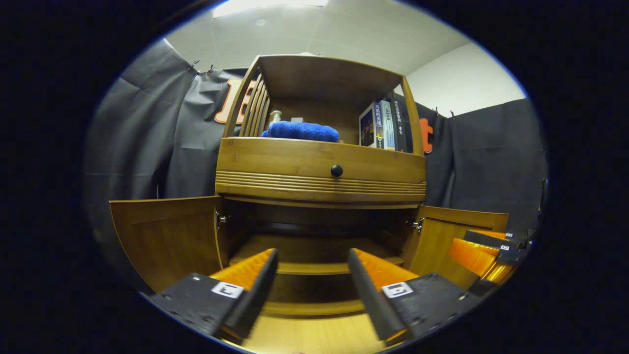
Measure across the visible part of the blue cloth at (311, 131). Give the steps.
Real size ≈ 16.0 cm
Edges: (269, 128), (338, 133)
Size in the image = √((338 − 269)² + (133 − 128)²) = 69 px
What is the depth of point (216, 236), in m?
0.284
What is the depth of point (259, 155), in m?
0.303
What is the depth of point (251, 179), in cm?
30.0
